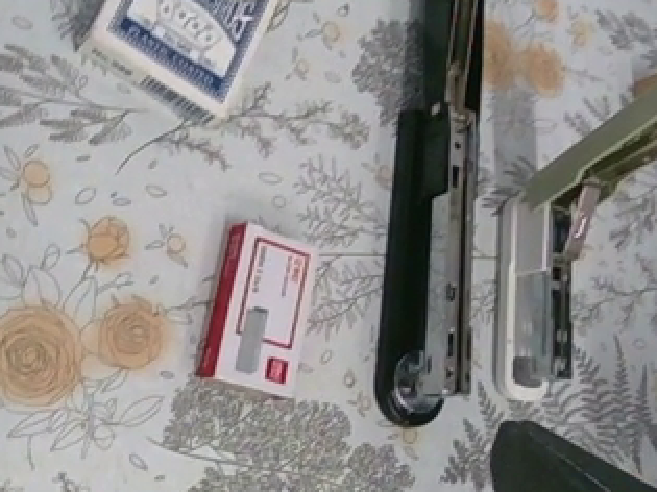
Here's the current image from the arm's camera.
Q: What's the depth of the spot at pixel (136,244) in this frame?
A: It's roughly 14.4 in from the lens.
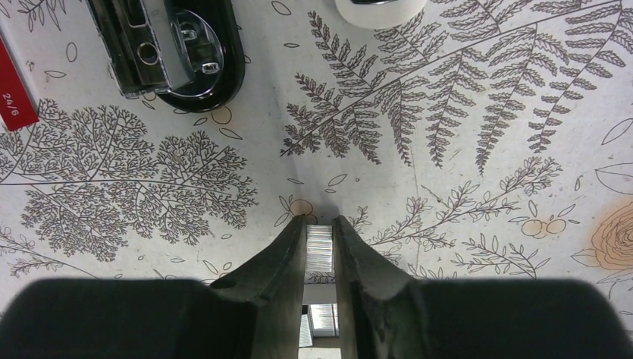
Q: What's the depth of the spot at pixel (361,247) in this frame?
A: It's roughly 4.0 in from the lens.
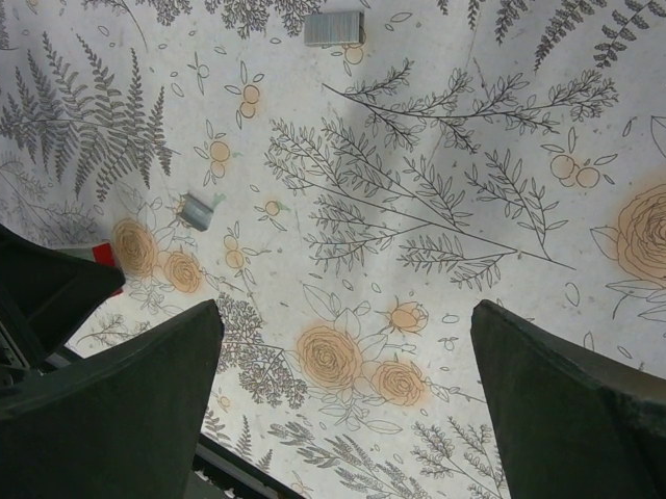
Q: What's the depth of the spot at pixel (0,164) in this frame?
A: It's roughly 13.1 in from the lens.
